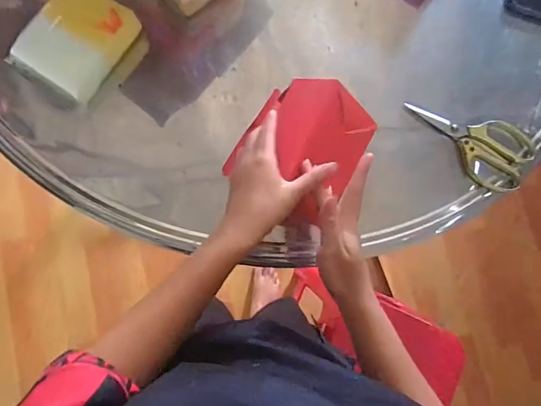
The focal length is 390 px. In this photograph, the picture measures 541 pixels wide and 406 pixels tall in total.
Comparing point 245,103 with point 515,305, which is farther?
point 515,305

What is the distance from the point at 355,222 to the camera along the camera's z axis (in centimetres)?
37.7

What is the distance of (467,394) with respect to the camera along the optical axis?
131.5cm

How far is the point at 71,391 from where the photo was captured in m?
0.283

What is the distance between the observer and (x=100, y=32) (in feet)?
1.701

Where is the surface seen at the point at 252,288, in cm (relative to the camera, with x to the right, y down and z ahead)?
(-5.6, 28.0, 128.4)

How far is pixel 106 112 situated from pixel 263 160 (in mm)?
278

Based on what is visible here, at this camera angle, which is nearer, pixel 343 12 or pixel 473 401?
pixel 343 12

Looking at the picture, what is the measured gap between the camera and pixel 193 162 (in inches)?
21.55

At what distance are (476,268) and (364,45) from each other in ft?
3.434

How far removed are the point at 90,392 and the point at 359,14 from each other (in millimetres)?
602

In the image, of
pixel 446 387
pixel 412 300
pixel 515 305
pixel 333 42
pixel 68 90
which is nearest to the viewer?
pixel 68 90

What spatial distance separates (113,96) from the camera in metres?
0.537

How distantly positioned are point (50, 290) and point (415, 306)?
1.196 meters

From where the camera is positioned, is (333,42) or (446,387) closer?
(333,42)

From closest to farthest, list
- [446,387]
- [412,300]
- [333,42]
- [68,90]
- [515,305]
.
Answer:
[68,90], [333,42], [446,387], [412,300], [515,305]

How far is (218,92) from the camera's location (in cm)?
56.3

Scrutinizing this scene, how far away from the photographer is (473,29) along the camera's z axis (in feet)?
2.057

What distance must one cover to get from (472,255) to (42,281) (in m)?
1.440

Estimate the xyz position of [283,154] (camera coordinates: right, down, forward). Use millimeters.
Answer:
(15, -53, 421)

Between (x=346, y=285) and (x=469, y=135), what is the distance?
1.155 ft

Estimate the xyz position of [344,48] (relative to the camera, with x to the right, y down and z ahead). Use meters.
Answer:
(0.115, -0.238, 0.589)

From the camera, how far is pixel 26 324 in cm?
123.5
